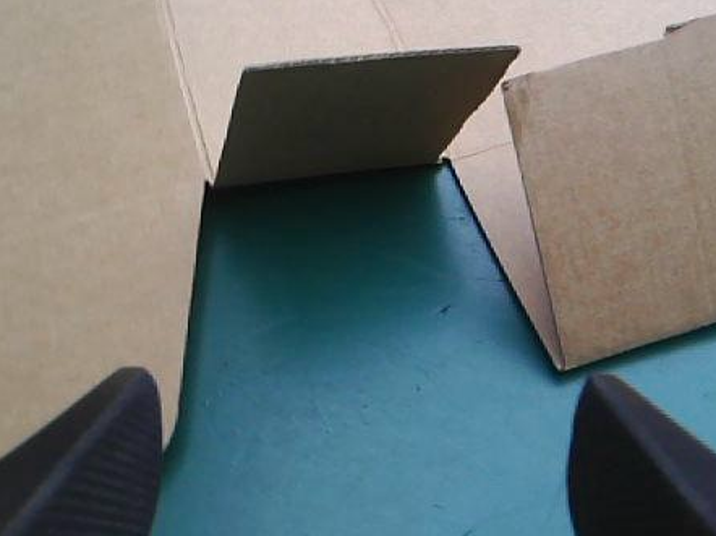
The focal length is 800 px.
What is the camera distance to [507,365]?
0.28 m

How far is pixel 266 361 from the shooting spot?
281 millimetres

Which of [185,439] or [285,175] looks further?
[285,175]

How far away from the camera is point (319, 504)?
256 mm

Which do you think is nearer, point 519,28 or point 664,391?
point 664,391

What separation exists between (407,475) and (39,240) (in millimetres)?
163

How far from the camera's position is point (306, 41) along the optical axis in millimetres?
366

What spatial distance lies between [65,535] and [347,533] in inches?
6.83

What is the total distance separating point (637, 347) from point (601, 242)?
4.4cm

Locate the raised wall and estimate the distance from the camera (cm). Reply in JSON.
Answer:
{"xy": [700, 190], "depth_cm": 26.9}

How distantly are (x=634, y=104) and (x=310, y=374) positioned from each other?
0.464 ft

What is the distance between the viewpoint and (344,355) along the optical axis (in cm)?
28.3

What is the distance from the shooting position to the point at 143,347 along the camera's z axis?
0.928ft

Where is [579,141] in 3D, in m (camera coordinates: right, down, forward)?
(0.072, -0.041, 0.260)

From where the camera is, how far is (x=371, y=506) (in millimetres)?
256

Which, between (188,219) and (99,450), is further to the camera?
(188,219)

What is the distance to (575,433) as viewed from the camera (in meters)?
0.12

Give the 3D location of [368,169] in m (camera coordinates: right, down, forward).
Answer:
(0.004, -0.041, 0.326)
